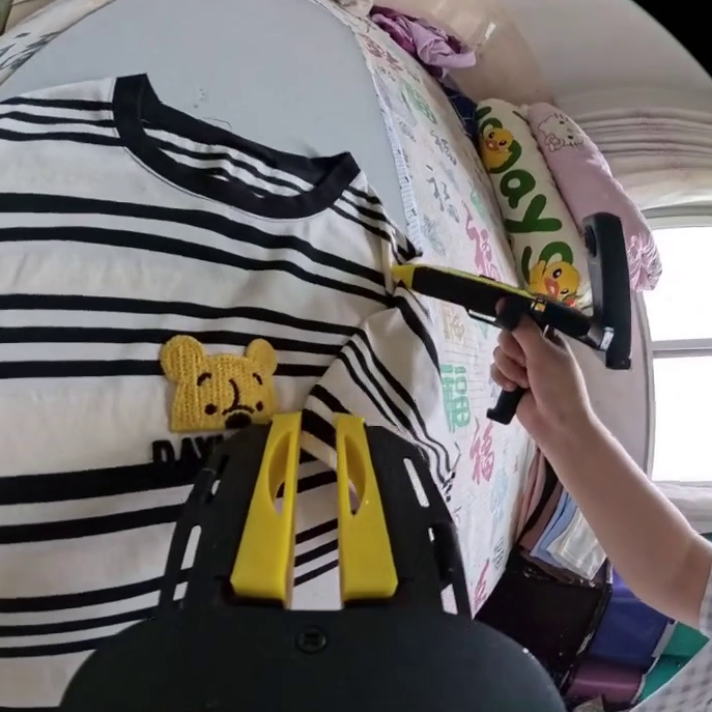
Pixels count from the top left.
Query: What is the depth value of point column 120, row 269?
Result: Relative to the camera, point column 120, row 269 sits at a depth of 12.0 centimeters.
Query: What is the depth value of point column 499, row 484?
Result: Relative to the camera, point column 499, row 484 sits at a depth of 52.1 centimeters.
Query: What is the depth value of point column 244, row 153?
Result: Relative to the camera, point column 244, row 153 sits at a depth of 18.9 centimeters.
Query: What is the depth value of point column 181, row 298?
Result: Relative to the camera, point column 181, row 298 sits at a depth of 14.5 centimeters.
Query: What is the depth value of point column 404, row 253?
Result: Relative to the camera, point column 404, row 253 sits at a depth of 32.0 centimeters.
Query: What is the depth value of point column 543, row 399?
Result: Relative to the camera, point column 543, row 399 sits at a depth of 21.2 centimeters.
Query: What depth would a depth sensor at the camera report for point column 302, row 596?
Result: Along the camera's viewing axis, point column 302, row 596 is 14.8 centimeters out.
